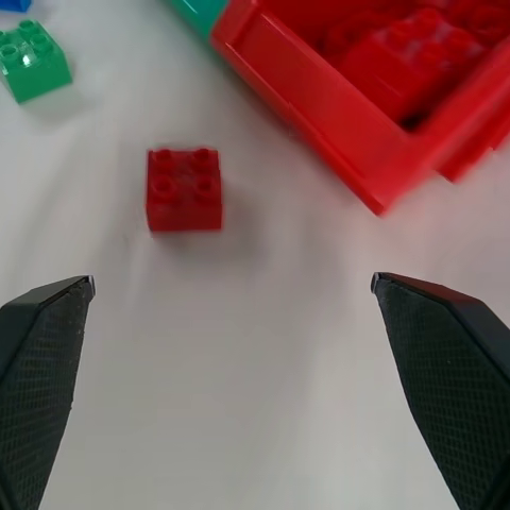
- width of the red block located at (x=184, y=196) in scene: 3.0 cm
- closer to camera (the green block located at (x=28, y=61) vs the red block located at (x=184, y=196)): The red block
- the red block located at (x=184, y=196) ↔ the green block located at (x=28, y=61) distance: 11.4 cm
